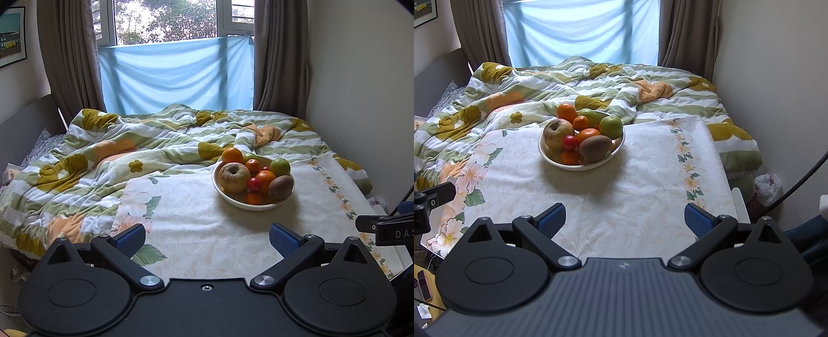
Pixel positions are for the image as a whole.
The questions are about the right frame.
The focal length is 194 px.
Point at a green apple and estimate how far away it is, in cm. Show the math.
Location: (611, 126)
Edge pixels: (600, 121), (622, 132)
Apparent size = √((622 - 600)² + (132 - 121)²) = 25 px
Physical size ≈ 5.2 cm
Depth = focal length · physical size / apparent size = 194 · 5.2 / 25 = 40.4 cm
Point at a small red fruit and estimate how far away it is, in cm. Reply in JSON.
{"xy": [570, 142], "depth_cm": 36.9}
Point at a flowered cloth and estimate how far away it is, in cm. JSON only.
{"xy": [647, 160], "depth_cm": 41.0}
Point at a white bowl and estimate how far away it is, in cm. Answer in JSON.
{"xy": [580, 166], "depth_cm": 35.2}
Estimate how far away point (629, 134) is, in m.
0.467
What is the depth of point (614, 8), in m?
1.145
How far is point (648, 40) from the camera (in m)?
1.349
